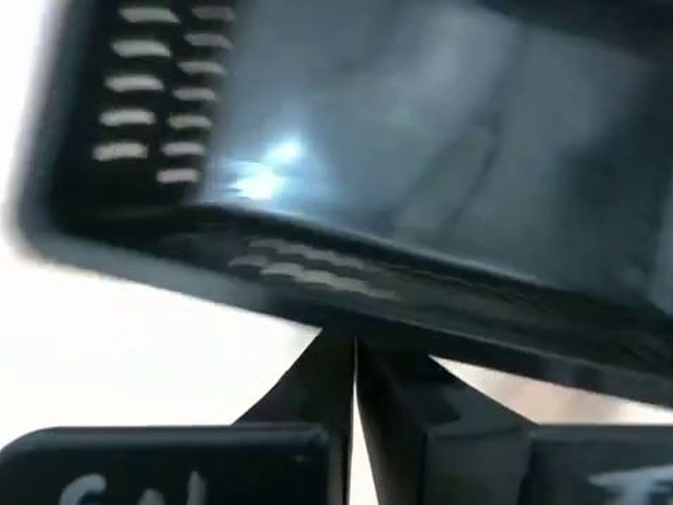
[INFO] the spot at x=237, y=358 camera distance: 5.4 inches
[INFO] sensor-to-spot at x=209, y=126 distance: 5.4 inches
[INFO] the spot at x=51, y=317 to the spot at x=390, y=125 dist: 4.7 inches
[INFO] estimated depth of the spot at x=279, y=173: 5.5 inches
